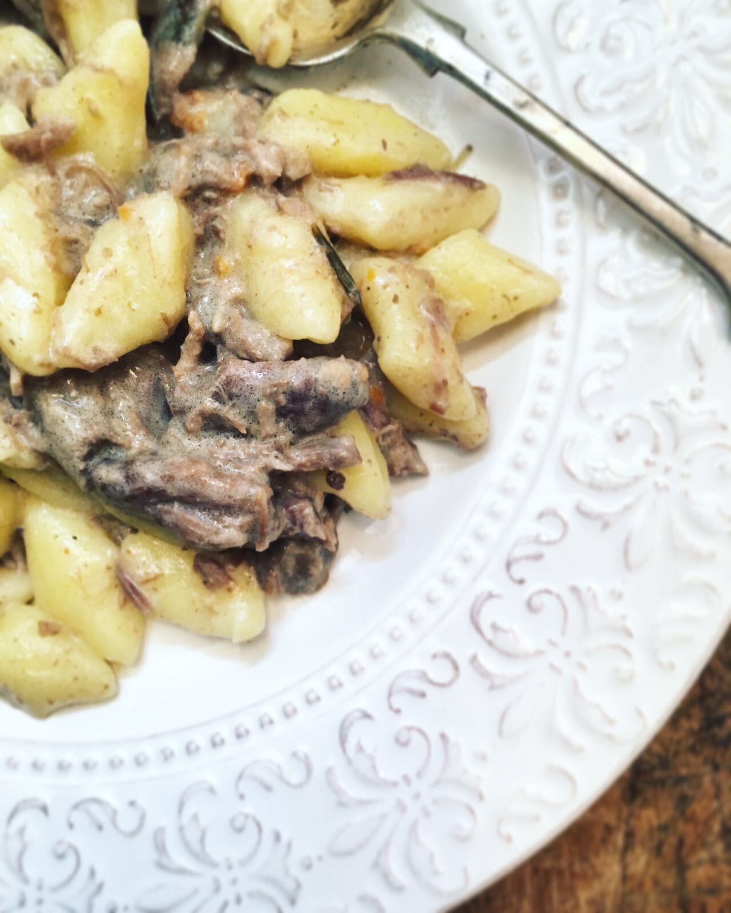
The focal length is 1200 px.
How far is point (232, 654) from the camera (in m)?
0.21
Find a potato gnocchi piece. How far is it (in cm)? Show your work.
Pixel: (402, 207)
Endpoints: (313, 207), (497, 207)
Size in pixels = 497 − 313 = 184 px
Physical size ≈ 3.1 cm
Depth = focal length × physical size ÷ size in pixels = 1200 × 3.1 ÷ 184 = 20.2 cm
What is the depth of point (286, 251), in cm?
18.7
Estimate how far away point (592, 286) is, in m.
0.20
